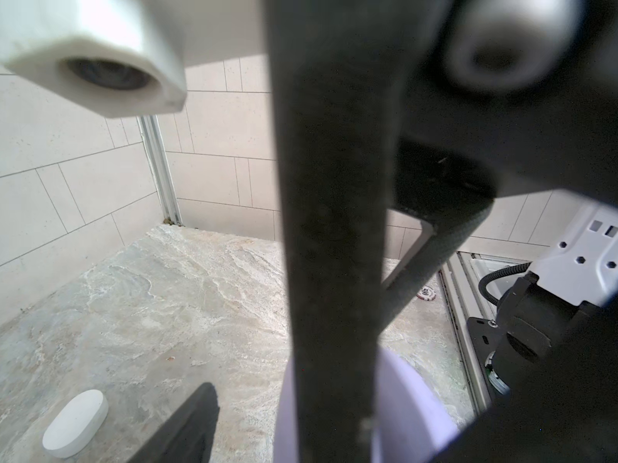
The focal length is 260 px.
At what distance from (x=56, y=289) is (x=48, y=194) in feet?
0.581

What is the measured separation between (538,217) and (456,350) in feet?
1.204

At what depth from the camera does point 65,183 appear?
0.503 meters

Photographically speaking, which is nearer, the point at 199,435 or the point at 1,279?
the point at 199,435

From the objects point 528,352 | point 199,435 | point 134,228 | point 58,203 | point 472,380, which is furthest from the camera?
point 134,228

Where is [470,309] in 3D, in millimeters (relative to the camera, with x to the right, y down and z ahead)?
(276, 127, 440)

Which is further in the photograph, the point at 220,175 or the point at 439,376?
the point at 220,175

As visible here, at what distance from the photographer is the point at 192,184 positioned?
716 mm

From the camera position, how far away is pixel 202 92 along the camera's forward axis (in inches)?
23.69

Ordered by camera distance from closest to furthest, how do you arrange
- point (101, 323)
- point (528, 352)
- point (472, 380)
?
point (528, 352) < point (472, 380) < point (101, 323)

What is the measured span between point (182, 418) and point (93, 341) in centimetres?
44.3

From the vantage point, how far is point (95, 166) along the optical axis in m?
0.555

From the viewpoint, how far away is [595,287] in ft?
0.794

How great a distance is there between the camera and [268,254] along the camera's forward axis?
59.4 cm

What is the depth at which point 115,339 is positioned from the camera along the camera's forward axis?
38.8cm

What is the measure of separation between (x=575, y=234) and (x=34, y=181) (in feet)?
2.541

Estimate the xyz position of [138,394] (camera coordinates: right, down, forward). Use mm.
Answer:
(-219, 196, 317)

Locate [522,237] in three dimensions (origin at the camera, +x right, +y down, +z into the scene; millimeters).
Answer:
(469, 14, 576)

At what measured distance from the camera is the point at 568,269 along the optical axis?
0.254 m

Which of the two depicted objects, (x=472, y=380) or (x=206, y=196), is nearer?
(x=472, y=380)

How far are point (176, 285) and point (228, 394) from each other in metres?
0.254

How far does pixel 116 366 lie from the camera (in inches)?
13.75

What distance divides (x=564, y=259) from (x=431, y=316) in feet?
0.720
